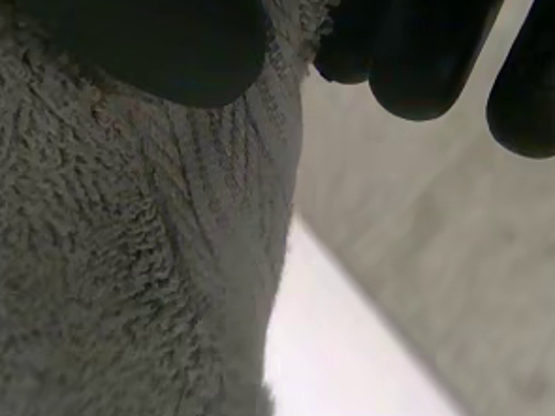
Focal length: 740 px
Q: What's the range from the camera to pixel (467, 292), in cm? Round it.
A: Depth: 70 cm.
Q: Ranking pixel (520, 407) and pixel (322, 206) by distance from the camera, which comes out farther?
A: Pixel (322, 206) is the more distant one.
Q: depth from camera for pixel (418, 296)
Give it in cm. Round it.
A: Somewhere near 73 cm.
